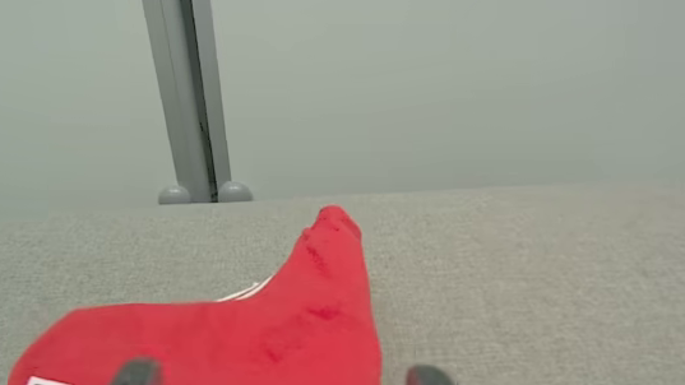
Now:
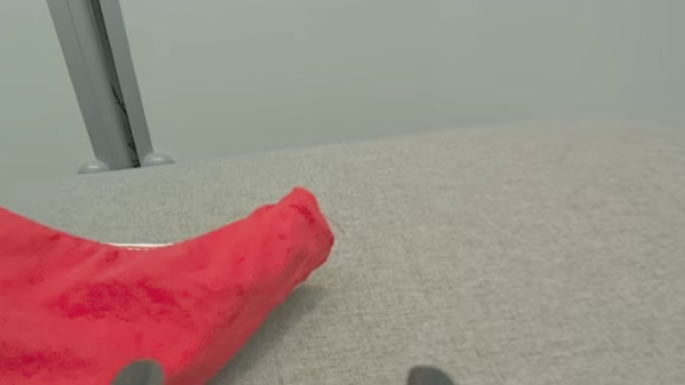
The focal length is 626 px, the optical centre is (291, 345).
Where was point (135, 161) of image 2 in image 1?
[214, 189]
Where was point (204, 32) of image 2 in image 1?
[292, 75]
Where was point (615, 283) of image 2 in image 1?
[680, 349]
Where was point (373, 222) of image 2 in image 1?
[455, 274]
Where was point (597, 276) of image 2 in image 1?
[664, 341]
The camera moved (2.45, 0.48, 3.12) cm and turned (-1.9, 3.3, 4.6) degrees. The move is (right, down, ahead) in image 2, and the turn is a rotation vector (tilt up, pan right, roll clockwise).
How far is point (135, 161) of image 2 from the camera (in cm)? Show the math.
In image 1: (214, 189)
Lens distortion: small
With the camera's turn undone = (214, 189) rotated by (1.9, -3.3, -4.6) degrees = (163, 173)
Shift in x = 163 - 135 = 28 px
Pixels from centre = 163 - 291 = -128 px
Depth = (focal length × move right - pixels from centre × move ahead) / shift = (626 × 2.45 - (-128) × 3.12) / 28 = (1533.7 - (-399.36)) / 28 = 1933.06 / 28 = 69.0 cm
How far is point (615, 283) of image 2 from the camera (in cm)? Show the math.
In image 1: (680, 349)
Lens distortion: small
With the camera's turn undone = (680, 349) rotated by (1.9, -3.3, -4.6) degrees = (630, 300)
Shift in y = 300 - 283 = 17 px
Pixels from centre = 300 - 345 = -45 px
Depth = (focal length × move down - pixels from centre × move ahead) / shift = (626 × 0.48 - (-45) × 3.12) / 17 = (300.48 - (-140.4)) / 17 = 440.88 / 17 = 25.9 cm
